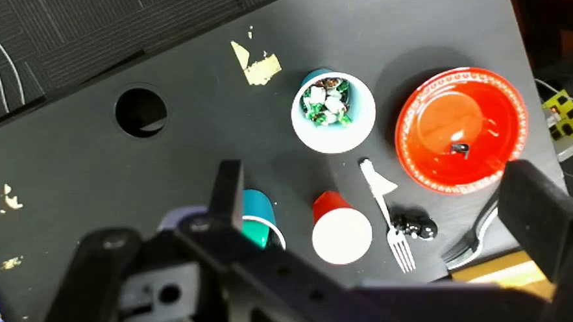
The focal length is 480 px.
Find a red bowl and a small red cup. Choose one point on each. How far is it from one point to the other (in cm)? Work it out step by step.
Red bowl: pixel (439, 116), depth ~ 69.2 cm
Small red cup: pixel (342, 232), depth ~ 61.0 cm
Difference in the image plane ~ 21.3 cm
Depth difference = 69.2 - 61.0 = 8.2 cm
Distance = sqrt(difference in the image plane**2 + depth difference**2) = sqrt(21.3**2 + 8.2**2) = 22.8 cm
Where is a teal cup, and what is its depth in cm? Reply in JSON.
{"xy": [258, 205], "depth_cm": 64.8}
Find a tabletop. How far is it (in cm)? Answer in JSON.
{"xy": [198, 128], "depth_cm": 68.6}
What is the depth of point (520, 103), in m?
0.643
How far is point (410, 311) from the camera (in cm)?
8.9
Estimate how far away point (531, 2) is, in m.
1.361
